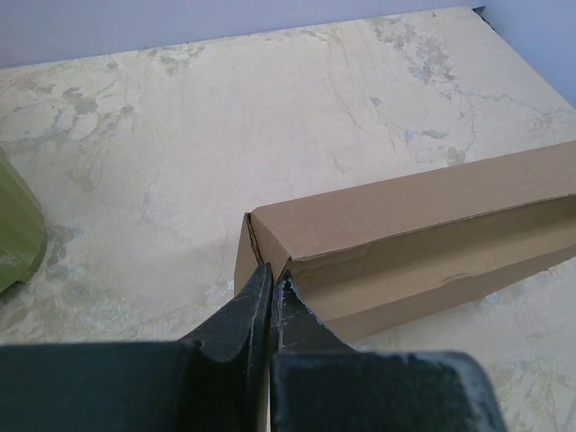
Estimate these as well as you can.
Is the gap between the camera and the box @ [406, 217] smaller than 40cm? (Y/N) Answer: Y
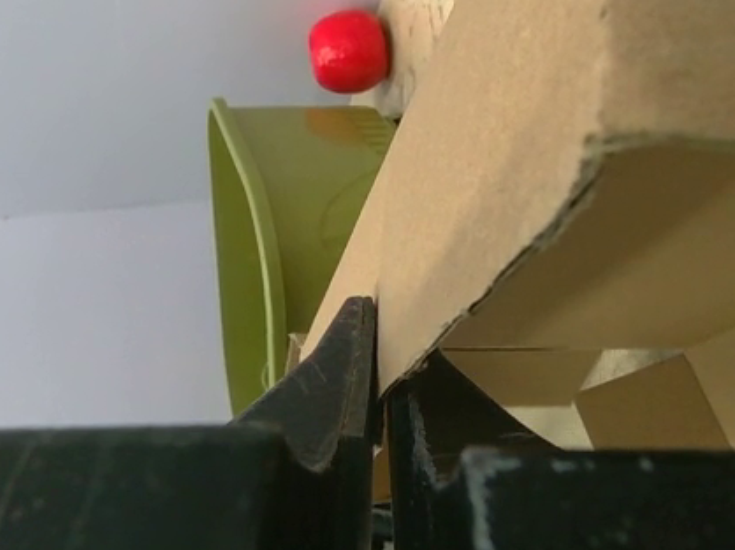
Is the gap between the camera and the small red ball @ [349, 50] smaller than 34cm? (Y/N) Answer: N
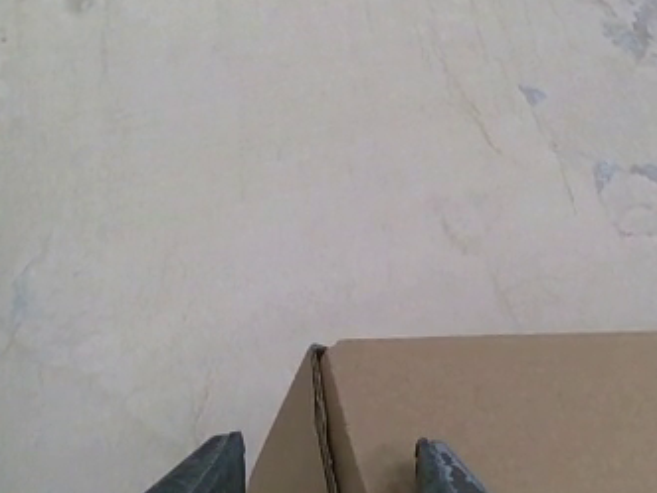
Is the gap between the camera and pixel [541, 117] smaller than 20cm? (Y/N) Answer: N
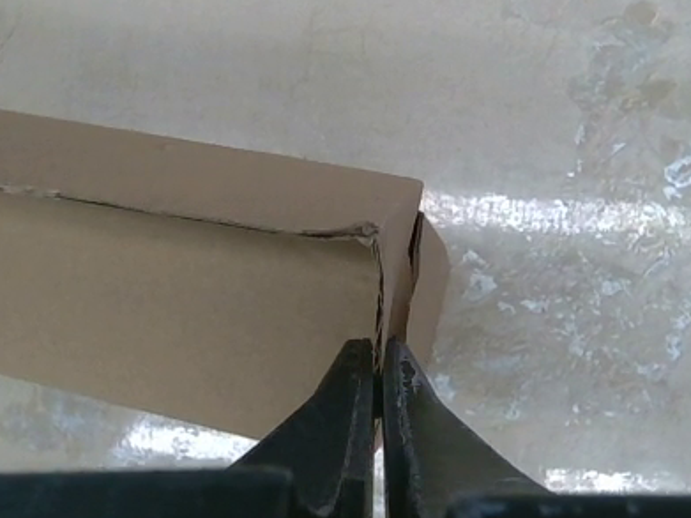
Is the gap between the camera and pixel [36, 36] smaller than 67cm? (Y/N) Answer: Y
